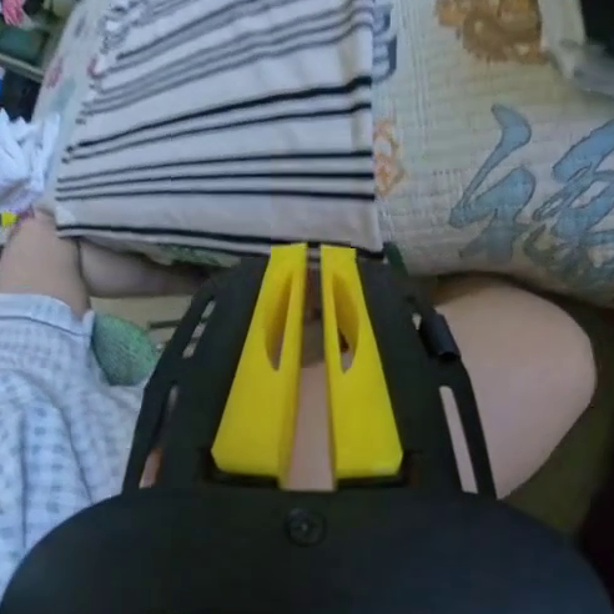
Camera distance of the spot at pixel <232, 106>?
Options: 27.0 cm | 13.5 cm
Answer: 27.0 cm
The spot at pixel <496, 519> and the spot at pixel <382, 330>: distance?
Options: 2.5 cm | 5.0 cm | 3.5 cm
Answer: 5.0 cm
Please report the distance between the lens and the spot at pixel <398, 97>.
Options: 36.1 cm | 66.0 cm | 120.5 cm | 19.8 cm
Answer: 19.8 cm
